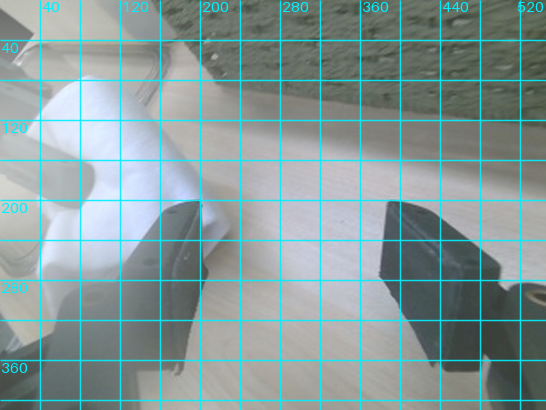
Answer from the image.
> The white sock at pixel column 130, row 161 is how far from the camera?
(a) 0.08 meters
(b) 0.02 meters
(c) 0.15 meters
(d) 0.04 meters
c
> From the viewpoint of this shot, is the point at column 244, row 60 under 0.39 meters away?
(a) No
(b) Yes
b
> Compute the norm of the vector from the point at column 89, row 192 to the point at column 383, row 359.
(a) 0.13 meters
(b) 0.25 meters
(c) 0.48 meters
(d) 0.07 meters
a
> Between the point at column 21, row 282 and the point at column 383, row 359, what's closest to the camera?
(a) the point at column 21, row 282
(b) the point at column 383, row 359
b
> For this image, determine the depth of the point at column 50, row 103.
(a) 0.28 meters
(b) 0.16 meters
b
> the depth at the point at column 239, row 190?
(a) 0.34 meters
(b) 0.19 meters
b
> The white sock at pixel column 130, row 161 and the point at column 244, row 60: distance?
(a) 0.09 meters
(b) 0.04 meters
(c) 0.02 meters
a
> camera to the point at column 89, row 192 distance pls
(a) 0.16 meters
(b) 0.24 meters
a
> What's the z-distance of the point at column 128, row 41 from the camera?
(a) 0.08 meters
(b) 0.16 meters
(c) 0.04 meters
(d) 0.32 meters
d
